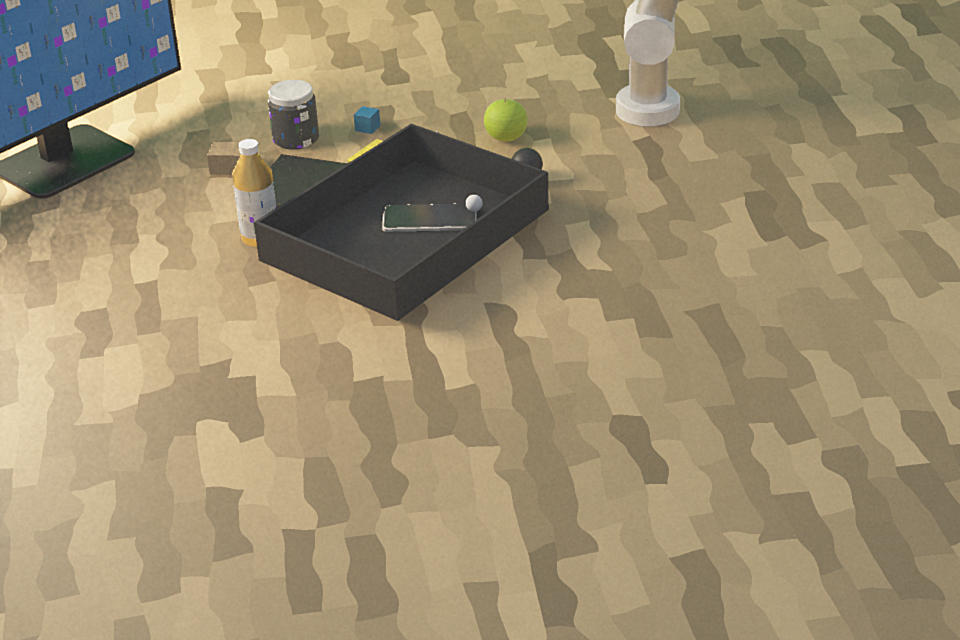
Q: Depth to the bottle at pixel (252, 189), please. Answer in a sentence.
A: I'd say 9.1 feet.
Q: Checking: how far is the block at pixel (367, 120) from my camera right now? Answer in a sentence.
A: The block at pixel (367, 120) sits about 10.2 feet away.
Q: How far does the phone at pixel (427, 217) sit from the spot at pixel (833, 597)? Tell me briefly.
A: Around 3.5 feet.
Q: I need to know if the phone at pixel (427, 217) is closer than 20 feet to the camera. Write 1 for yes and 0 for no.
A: 1
